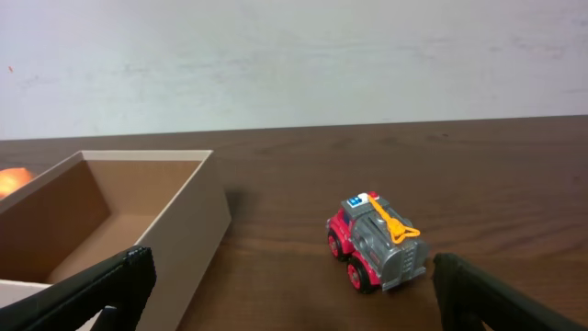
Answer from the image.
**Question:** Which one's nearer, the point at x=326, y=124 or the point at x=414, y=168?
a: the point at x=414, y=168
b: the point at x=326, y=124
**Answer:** a

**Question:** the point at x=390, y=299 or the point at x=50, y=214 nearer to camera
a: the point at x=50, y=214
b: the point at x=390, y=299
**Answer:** b

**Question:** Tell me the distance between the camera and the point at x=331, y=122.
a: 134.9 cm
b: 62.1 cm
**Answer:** b

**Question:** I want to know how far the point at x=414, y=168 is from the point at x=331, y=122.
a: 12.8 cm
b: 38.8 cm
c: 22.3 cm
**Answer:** c

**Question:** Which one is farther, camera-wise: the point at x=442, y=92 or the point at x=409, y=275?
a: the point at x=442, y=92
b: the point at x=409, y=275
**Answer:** a

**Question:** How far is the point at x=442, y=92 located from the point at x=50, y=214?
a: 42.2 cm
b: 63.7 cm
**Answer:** b

